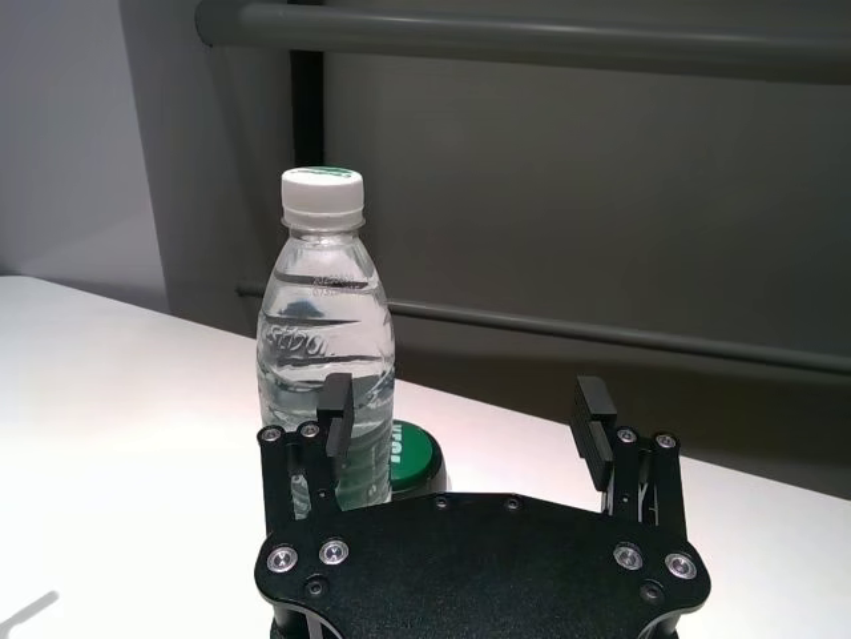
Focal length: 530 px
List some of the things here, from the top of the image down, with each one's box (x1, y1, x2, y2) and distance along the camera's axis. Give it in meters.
clear plastic water bottle: [257, 168, 395, 510]; 0.196 m
green lidded container: [391, 419, 447, 501]; 0.330 m

